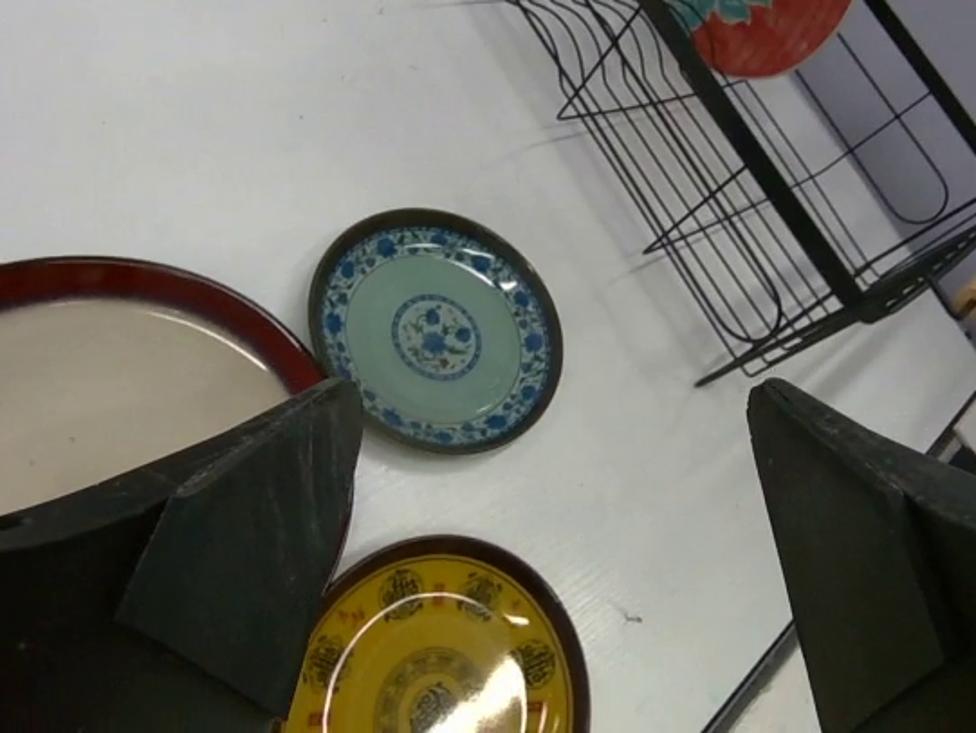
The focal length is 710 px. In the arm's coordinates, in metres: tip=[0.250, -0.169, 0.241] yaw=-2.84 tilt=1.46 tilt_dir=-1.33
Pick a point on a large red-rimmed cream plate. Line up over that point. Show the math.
Large red-rimmed cream plate: at (130, 358)
Where the gripper would land: (320, 580)
Gap right in the picture ≈ -0.101 m
Gap up in the picture ≈ 0.083 m
Picture right, in the arm's axes = (cos(yaw), sin(yaw)) = (cos(-2.84), sin(-2.84)) = (-0.955, -0.297)
Picture up, in the arm's axes = (-sin(yaw), cos(yaw)) = (0.297, -0.955)
Move = gap right × picture right + gap up × picture up = -0.101 × (-0.955, -0.297) + 0.083 × (0.297, -0.955) = (0.121, -0.049) m
Target = tip + move = (0.250, -0.169) + (0.121, -0.049) = (0.371, -0.218) m
Distance to move = √(0.121² + (-0.049)²) = 0.131 m
Already lined up (within 0.02 m)? 0.131 ≥ 0.02, so no
